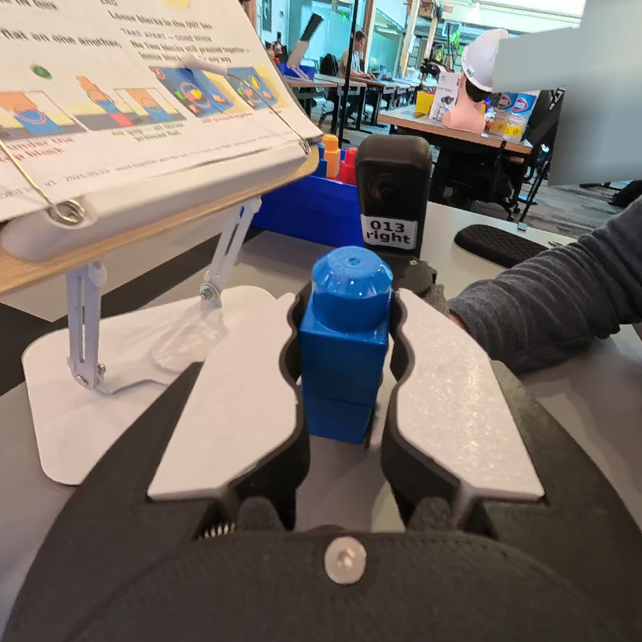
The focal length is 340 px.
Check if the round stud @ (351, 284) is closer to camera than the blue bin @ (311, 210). Yes
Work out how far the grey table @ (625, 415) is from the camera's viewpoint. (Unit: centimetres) 31.4 centimetres
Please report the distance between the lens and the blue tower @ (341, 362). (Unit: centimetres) 12.2 centimetres
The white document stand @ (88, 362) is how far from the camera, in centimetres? 24.7 centimetres
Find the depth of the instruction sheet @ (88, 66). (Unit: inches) 7.2 inches
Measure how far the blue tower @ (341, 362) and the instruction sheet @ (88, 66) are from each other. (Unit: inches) 7.8 inches
